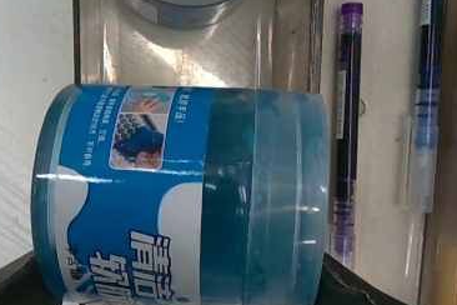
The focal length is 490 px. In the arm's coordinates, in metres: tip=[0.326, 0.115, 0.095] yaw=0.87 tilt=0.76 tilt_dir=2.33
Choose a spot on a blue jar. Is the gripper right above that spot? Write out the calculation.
Blue jar: at (178, 200)
Going straight down, the gripper lands at: (182, 255)
Error right in the picture ≈ -0.004 m
Error up in the picture ≈ 0.022 m
Picture right, in the arm's axes = (cos(yaw), sin(yaw)) = (cos(0.87), sin(0.87)) = (0.645, 0.764)
Picture up, in the arm's axes = (-sin(yaw), cos(yaw)) = (-0.764, 0.645)
Move = error right * picture right + error up * picture up = -0.004 * (0.645, 0.764) + 0.022 * (-0.764, 0.645) = (-0.019, 0.011) m
Goal = tip + move = (0.326, 0.115) + (-0.019, 0.011) = (0.307, 0.126) m
Distance to move = sqrt((-0.019)^2 + 0.011^2) = 0.022 m
Lined up (within 0.02 m)? 0.022 >= 0.02, so no
